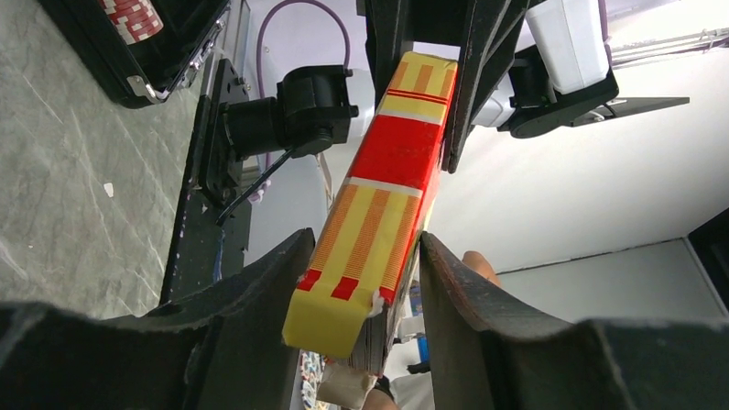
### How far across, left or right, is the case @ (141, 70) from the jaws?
6.2in to the left

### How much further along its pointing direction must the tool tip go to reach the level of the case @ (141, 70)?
roughly 5.9in

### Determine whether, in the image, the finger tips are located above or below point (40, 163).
below

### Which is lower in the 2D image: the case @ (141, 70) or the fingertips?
the fingertips

